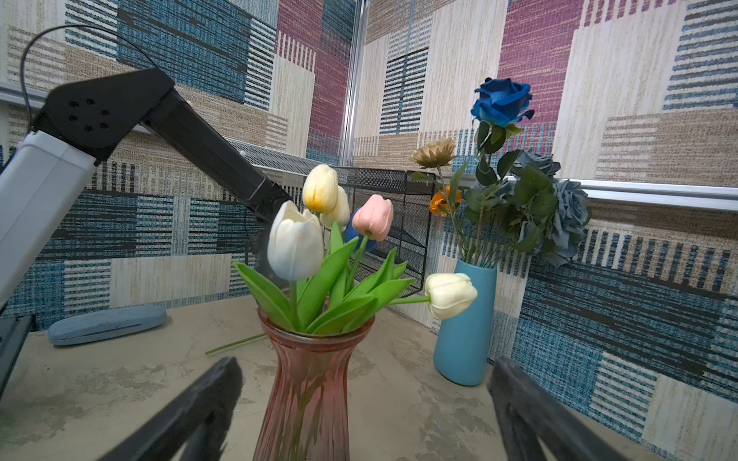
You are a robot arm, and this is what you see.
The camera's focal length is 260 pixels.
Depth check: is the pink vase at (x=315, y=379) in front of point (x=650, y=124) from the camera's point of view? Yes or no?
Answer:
Yes
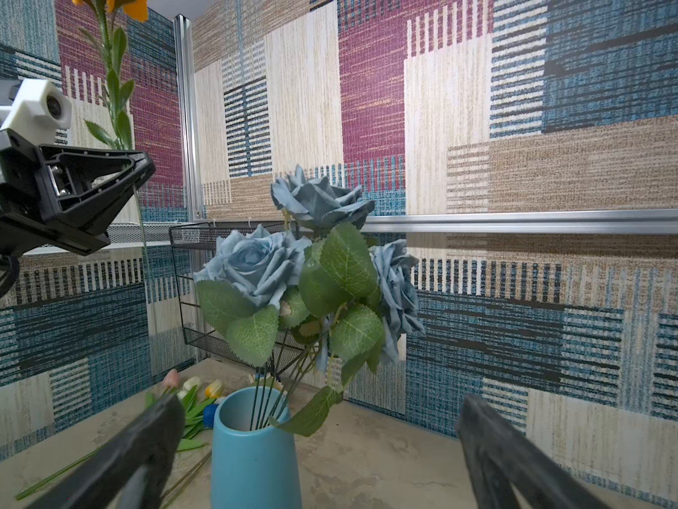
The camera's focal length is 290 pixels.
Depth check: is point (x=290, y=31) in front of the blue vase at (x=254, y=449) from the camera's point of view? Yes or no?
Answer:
No
